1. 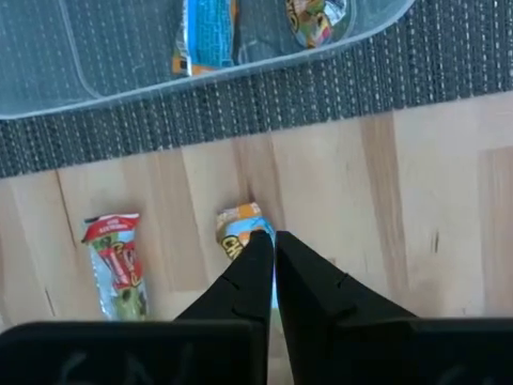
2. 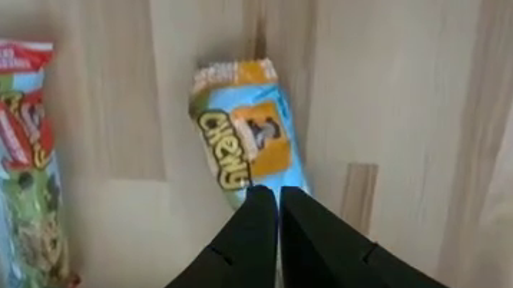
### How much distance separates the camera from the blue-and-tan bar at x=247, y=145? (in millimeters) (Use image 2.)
The depth is 171 mm.

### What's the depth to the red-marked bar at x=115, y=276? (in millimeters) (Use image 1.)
Somewhere near 218 mm.

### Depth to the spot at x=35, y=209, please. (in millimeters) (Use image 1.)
It's 247 mm away.

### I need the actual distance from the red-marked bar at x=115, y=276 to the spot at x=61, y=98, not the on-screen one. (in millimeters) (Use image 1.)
122 mm

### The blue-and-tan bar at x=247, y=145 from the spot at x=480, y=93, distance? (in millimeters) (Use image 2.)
Close to 86 mm.

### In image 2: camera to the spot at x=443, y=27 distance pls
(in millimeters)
Looks like 160 mm.

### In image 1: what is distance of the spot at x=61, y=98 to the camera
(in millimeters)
226 mm from the camera.

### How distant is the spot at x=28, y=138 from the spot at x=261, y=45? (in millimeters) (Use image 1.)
Best guess: 172 mm.

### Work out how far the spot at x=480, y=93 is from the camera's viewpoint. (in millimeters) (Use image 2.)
Roughly 170 mm from the viewpoint.

